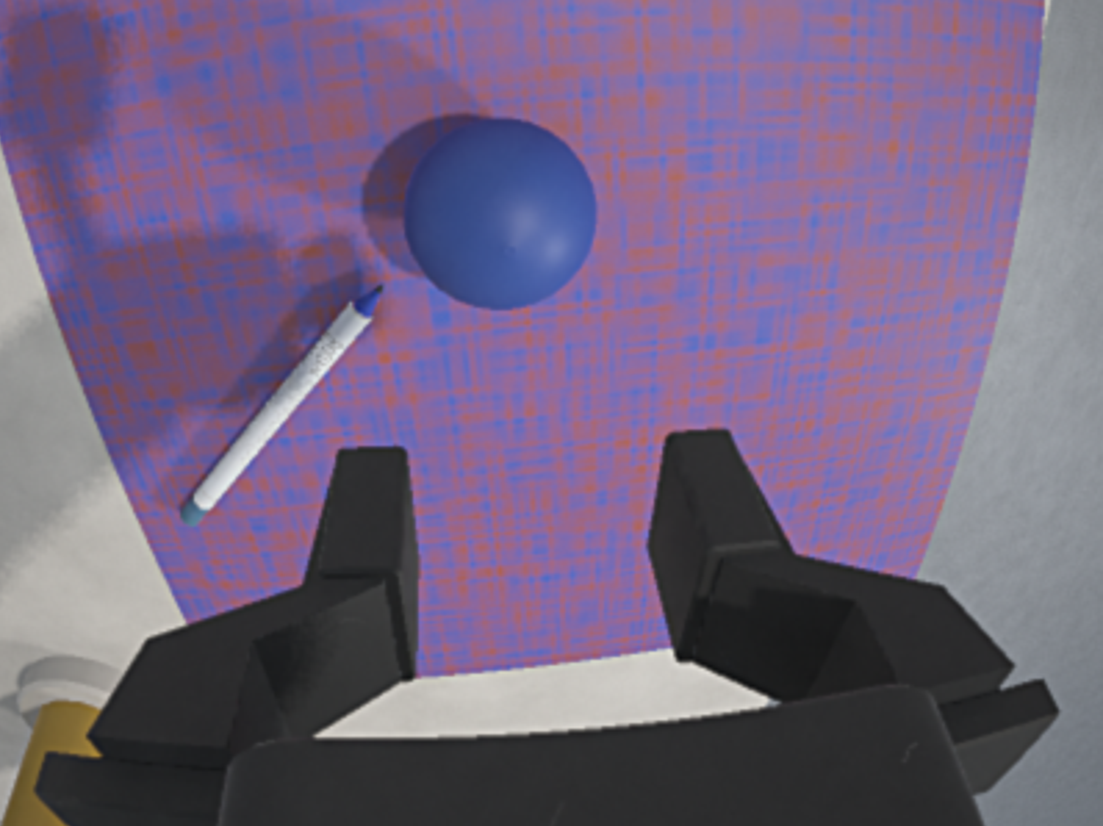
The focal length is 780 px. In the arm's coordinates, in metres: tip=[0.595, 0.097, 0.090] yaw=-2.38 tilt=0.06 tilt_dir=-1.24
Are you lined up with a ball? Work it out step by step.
Ball: pixel (500, 214)
Where the gripper would land: (485, 242)
Gap right in the picture ≈ 0.004 m
Gap up in the picture ≈ 0.007 m
Picture right, in the arm's axes = (cos(yaw), sin(yaw)) = (cos(-2.38), sin(-2.38)) = (-0.724, -0.690)
Picture up, in the arm's axes = (-sin(yaw), cos(yaw)) = (0.690, -0.724)
Move = gap right × picture right + gap up × picture up = 0.004 × (-0.724, -0.690) + 0.007 × (0.690, -0.724) = (0.002, -0.008) m
New position = tip + move = (0.595, 0.097) + (0.002, -0.008) = (0.597, 0.089) m
Distance to move = √(0.002² + (-0.008)²) = 0.008 m
Lined up (within 0.02 m)? 0.008 < 0.02, so yes
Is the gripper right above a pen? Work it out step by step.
Pen: pixel (281, 406)
Where the gripper would land: (485, 242)
Gap right in the picture ≈ -0.073 m
Gap up in the picture ≈ -0.078 m
Picture right, in the arm's axes = (cos(yaw), sin(yaw)) = (cos(-2.38), sin(-2.38)) = (-0.724, -0.690)
Picture up, in the arm's axes = (-sin(yaw), cos(yaw)) = (0.690, -0.724)
Move = gap right × picture right + gap up × picture up = -0.073 × (-0.724, -0.690) + (-0.078) × (0.690, -0.724) = (-0.001, 0.107) m
New position = tip + move = (0.595, 0.097) + (-0.001, 0.107) = (0.594, 0.204) m
Distance to move = √((-0.001)² + 0.107²) = 0.107 m
Lined up (within 0.02 m)? 0.107 ≥ 0.02, so no
